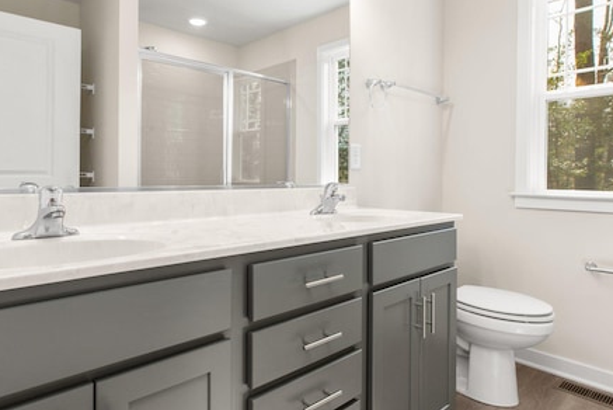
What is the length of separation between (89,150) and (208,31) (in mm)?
673

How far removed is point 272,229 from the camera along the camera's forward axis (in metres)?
1.28

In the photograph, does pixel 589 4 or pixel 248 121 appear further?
pixel 589 4

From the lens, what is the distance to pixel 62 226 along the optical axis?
3.52 feet

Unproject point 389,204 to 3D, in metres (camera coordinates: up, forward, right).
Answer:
(0.01, 2.43, 0.47)

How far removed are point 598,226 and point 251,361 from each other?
2.10 m

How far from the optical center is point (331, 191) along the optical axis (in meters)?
1.88

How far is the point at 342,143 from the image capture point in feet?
7.11

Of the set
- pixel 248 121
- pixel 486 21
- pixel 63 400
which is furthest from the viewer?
pixel 486 21

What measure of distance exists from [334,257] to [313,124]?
975 millimetres

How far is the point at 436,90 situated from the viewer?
2.77m

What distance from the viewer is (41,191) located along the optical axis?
1034mm

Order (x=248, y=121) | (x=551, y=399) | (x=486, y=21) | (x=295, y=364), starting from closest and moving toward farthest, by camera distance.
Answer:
(x=295, y=364) → (x=248, y=121) → (x=551, y=399) → (x=486, y=21)

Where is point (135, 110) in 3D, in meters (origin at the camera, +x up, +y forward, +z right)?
(0.32, 1.35, -0.58)

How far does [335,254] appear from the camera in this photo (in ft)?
3.98

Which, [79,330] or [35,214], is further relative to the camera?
[35,214]

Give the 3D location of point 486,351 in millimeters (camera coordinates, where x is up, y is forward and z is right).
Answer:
(-701, 2082, 858)

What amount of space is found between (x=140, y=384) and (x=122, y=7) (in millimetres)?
1177

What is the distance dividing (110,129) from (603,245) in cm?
242

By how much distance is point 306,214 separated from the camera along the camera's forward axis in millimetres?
1859

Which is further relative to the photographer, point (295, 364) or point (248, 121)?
point (248, 121)

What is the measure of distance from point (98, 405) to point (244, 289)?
0.37 meters

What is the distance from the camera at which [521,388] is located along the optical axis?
2.25m
